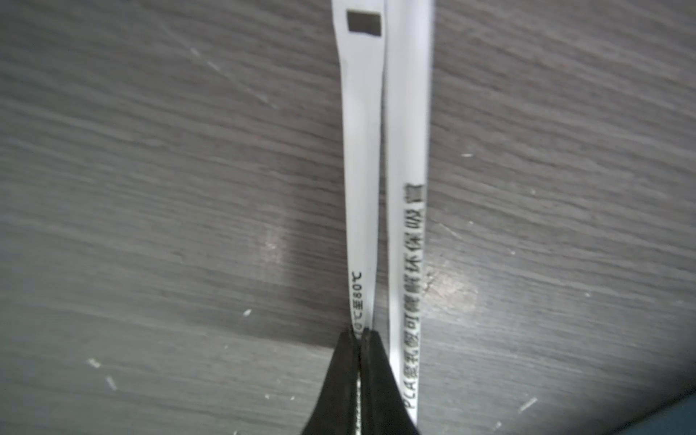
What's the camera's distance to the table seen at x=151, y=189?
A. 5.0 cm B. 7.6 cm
B.
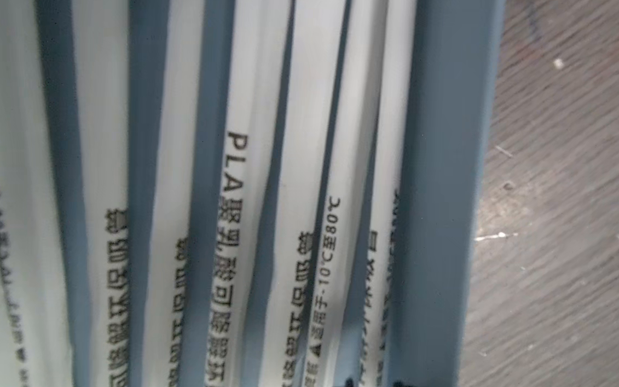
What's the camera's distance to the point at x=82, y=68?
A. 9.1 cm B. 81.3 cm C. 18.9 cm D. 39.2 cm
A.
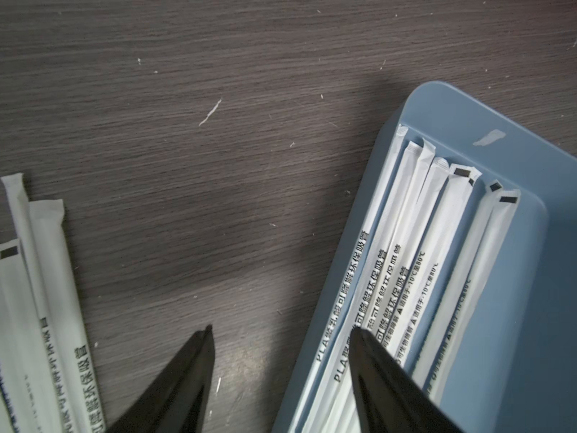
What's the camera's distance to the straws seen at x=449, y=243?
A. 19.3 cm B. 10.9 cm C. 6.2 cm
A.
